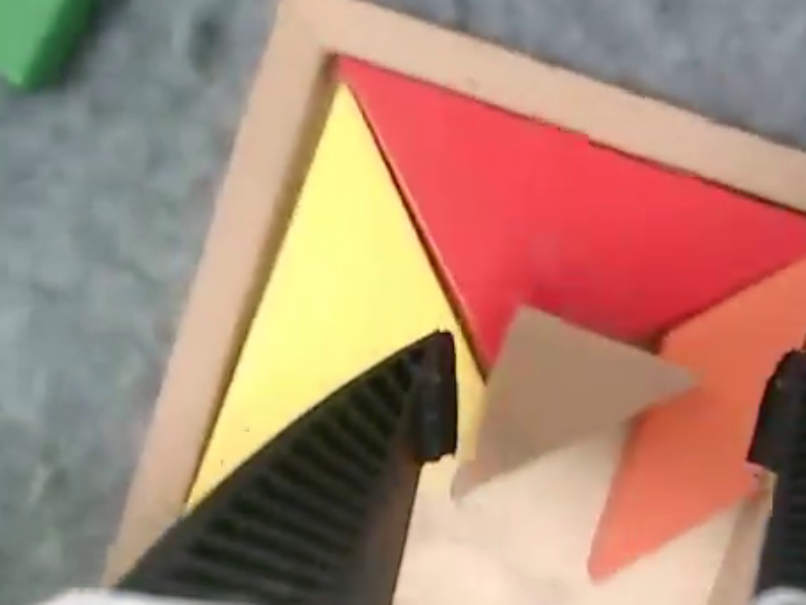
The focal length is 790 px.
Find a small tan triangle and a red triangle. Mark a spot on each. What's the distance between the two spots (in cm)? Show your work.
Small tan triangle: pixel (564, 382), depth ~ 14.0 cm
Red triangle: pixel (564, 225), depth ~ 14.4 cm
Difference in the image plane ~ 2.8 cm
Depth difference = 14.4 - 14.0 = 0.4 cm
Straight-line distance = sqrt(difference in the image plane**2 + depth difference**2) = sqrt(2.8**2 + 0.4**2) = 2.8 cm
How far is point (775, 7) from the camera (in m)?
0.15
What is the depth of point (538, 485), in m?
0.15
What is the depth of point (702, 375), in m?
0.15
